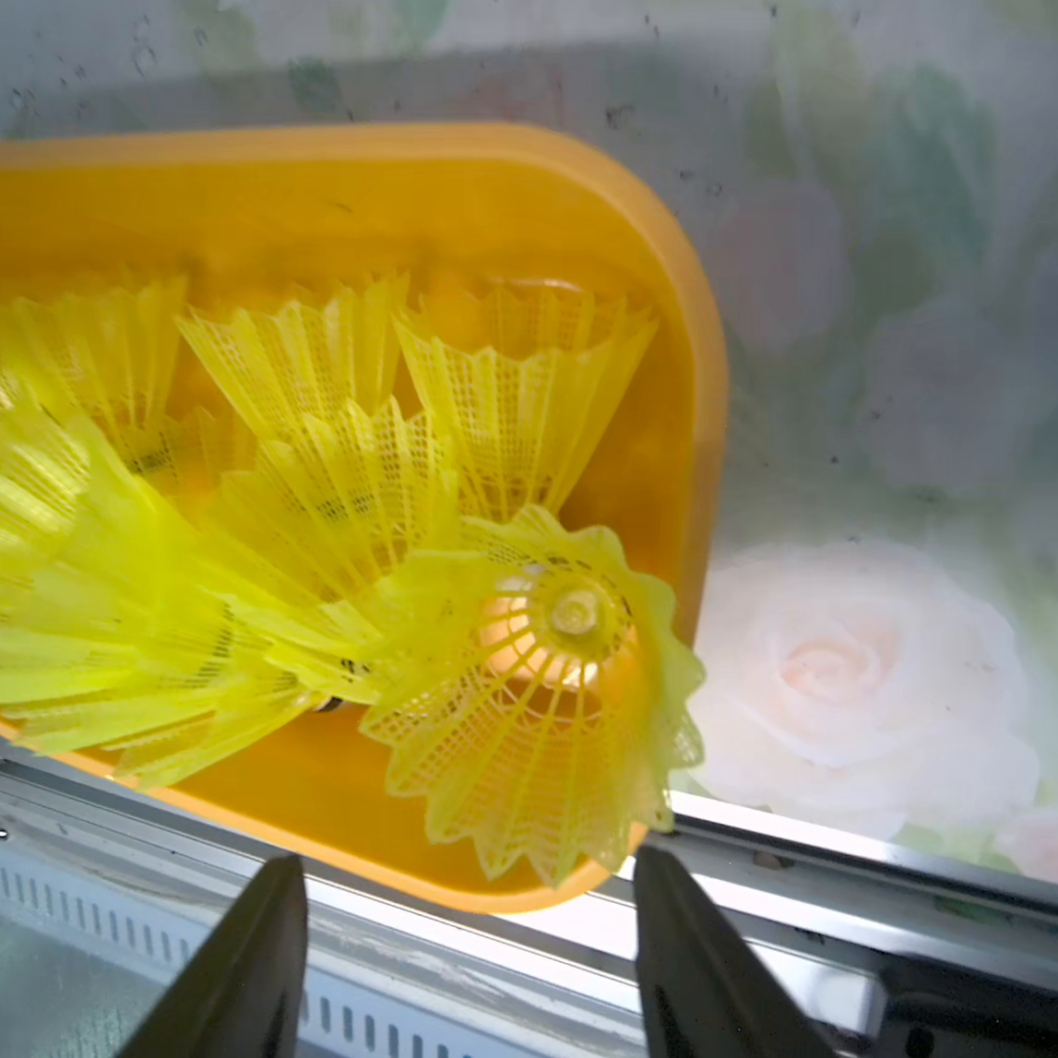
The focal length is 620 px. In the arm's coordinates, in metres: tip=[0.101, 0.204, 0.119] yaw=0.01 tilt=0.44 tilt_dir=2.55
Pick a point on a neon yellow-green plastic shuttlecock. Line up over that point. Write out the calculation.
Neon yellow-green plastic shuttlecock: at (532, 676)
Spot straight below the gripper: (552, 680)
Offset right in the image ≈ -0.005 m
Offset up in the image ≈ 0.001 m
Image right, in the arm's axes = (cos(yaw), sin(yaw)) = (cos(0.01), sin(0.01)) = (1.000, 0.010)
Image up, in the arm's axes = (-sin(yaw), cos(yaw)) = (-0.010, 1.000)
Move = offset right * image right + offset up * image up = -0.005 * (1.000, 0.010) + 0.001 * (-0.010, 1.000) = (-0.005, 0.001) m
Goal = tip + move = (0.101, 0.204) + (-0.005, 0.001) = (0.096, 0.205) m
Length of the move = sqrt((-0.005)^2 + 0.001^2) = 0.005 m
Lined up before the move (within 0.02 m)? 0.005 < 0.02, so yes
